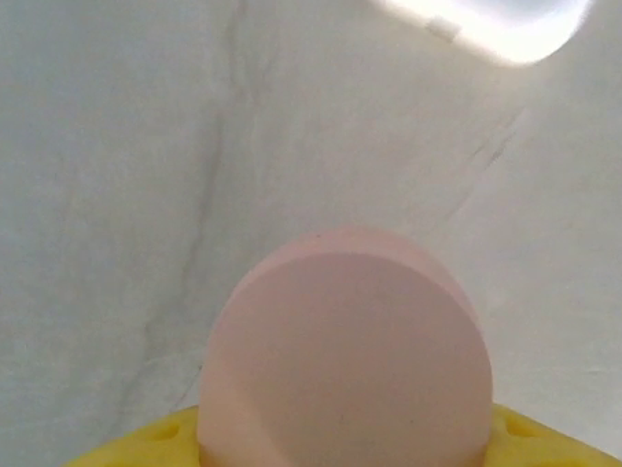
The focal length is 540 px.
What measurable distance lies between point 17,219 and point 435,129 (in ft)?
0.389

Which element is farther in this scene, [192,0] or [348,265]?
[192,0]

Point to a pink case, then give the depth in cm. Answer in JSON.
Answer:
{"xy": [343, 363], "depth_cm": 6.9}

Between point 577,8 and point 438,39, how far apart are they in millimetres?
35

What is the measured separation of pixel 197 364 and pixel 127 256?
0.117 feet

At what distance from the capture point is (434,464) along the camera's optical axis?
7.0 centimetres

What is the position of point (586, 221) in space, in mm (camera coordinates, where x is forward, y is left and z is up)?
(141, -74, 3)

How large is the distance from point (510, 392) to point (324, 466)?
90 millimetres

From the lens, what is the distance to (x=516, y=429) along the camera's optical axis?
0.253ft

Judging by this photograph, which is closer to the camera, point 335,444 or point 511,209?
point 335,444

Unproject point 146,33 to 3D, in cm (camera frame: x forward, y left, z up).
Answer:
(15.1, 4.5, 5.5)

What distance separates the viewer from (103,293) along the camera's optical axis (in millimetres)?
152

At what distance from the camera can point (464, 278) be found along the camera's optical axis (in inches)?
5.67

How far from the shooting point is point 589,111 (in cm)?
14.1

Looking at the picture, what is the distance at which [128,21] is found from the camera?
0.151 m

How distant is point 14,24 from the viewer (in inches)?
6.06

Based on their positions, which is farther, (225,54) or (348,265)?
(225,54)

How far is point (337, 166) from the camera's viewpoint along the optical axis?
0.481 ft
